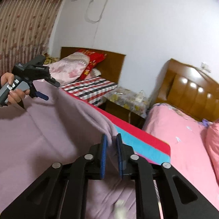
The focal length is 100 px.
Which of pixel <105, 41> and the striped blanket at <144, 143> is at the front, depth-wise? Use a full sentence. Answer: Between pixel <105, 41> and the striped blanket at <144, 143>, the one that comes first in depth is the striped blanket at <144, 143>.
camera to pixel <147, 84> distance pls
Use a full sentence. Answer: From the lens, pixel <147, 84> is about 137.3 centimetres away.
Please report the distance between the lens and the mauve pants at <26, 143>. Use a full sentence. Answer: The estimated depth of the mauve pants at <26, 143> from the camera is 19.4 centimetres.
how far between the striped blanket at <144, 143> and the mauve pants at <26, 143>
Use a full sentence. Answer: Between the striped blanket at <144, 143> and the mauve pants at <26, 143>, the distance is 36.8 centimetres.
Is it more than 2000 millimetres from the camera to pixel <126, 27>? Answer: No.
